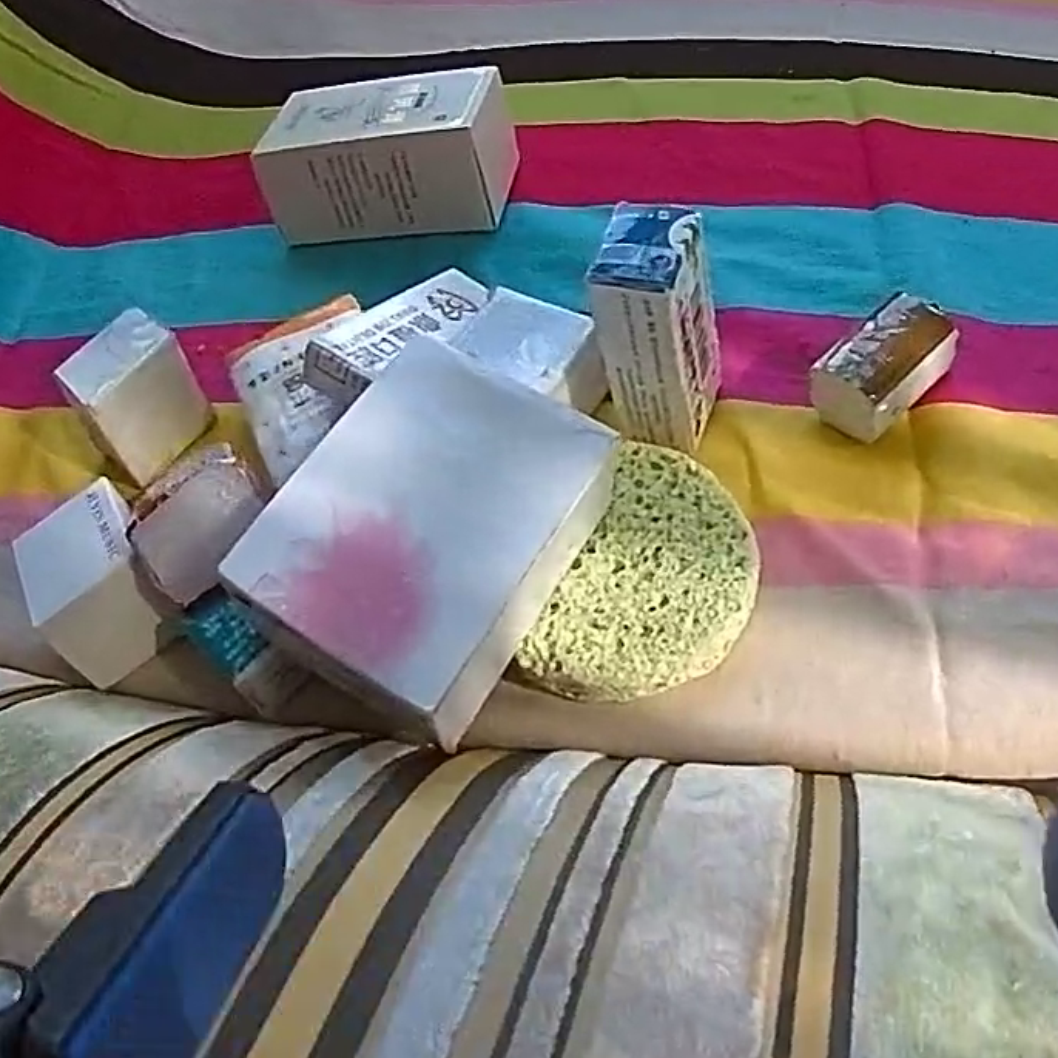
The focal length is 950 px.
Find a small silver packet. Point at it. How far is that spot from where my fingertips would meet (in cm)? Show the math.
Where the fingertips would meet: at (675, 780), depth: about 12.9 cm
Small silver packet: at (886, 363), depth: about 28.2 cm
Forward = object depth - fingertip depth = 28.2 - 12.9 = 15.3 cm
Right of the fingertips: about 6.5 cm
Down from the fingertips: about -8.4 cm
Straight-line distance = sqrt(forward^2 + right^2 + down^2) = sqrt(15.3^2 + 6.5^2 + (-8.4)^2) = 18.6 cm
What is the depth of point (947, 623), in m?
0.260
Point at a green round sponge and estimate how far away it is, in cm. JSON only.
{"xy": [654, 571], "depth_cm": 25.9}
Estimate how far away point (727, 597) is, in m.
0.252
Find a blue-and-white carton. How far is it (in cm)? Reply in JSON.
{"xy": [654, 324], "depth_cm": 25.0}
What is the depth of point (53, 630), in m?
0.234
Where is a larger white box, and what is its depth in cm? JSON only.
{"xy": [384, 154], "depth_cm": 33.4}
